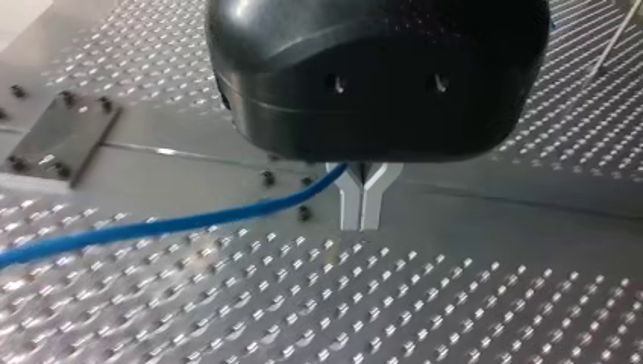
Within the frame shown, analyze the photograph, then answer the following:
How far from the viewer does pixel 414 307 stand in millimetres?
292

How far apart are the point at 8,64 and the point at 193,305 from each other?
29.9 cm

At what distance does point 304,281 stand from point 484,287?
0.402ft

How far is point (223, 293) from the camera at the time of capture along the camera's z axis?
277 millimetres

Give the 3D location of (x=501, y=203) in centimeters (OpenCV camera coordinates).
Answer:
(14.2, 0.6, 37.5)

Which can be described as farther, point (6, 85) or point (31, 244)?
point (6, 85)

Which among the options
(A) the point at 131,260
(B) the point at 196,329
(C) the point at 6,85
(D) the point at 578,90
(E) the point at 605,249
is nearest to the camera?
(B) the point at 196,329

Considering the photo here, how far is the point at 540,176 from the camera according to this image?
408 millimetres

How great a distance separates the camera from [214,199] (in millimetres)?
329

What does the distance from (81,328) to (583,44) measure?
0.68 metres

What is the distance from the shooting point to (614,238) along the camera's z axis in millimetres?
367

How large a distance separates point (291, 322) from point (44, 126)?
9.48 inches

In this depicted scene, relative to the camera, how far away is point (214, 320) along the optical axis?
26.4 cm

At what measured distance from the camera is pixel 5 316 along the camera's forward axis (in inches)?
9.70

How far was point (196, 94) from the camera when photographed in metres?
0.41

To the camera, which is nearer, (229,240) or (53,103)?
(229,240)

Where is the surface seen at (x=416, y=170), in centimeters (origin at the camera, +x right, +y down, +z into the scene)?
(7.6, -2.2, 38.8)
